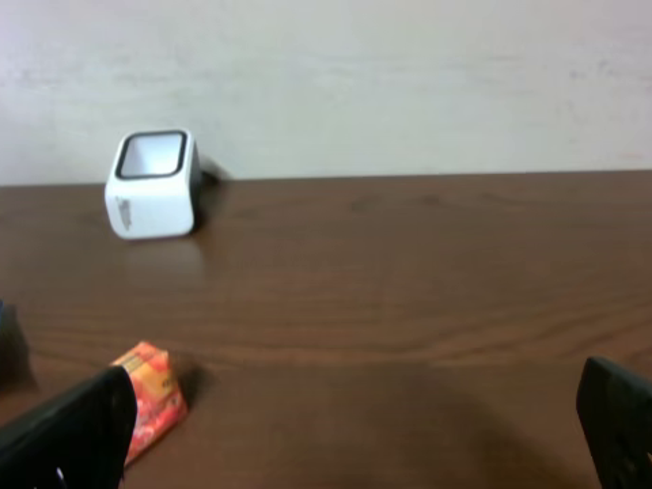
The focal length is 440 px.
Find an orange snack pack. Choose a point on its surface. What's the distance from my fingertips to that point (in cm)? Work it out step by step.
Where the fingertips would meet: pixel (347, 404), depth ≈ 9.5 cm
Orange snack pack: pixel (144, 361), depth ≈ 24.8 cm
Forward = object depth - fingertip depth = 24.8 - 9.5 = 15.3 cm
Right of the fingertips ≈ -11.5 cm
Down from the fingertips ≈ 3.3 cm
Straight-line distance = √(forward² + right² + down²) = √(15.3² + (-11.5)² + 3.3²) = 19.4 cm
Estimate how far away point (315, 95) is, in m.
0.54
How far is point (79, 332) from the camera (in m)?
0.35
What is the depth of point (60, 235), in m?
0.48
